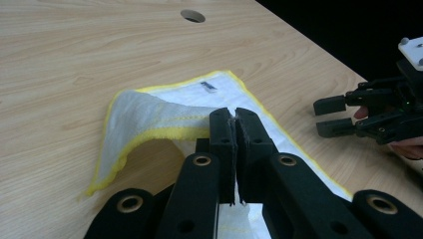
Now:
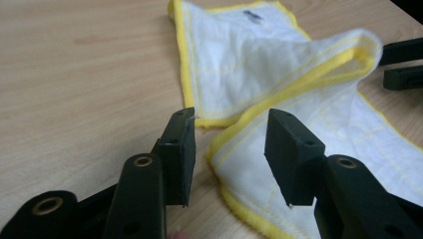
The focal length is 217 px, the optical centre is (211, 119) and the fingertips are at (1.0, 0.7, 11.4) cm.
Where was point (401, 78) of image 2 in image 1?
[328, 129]
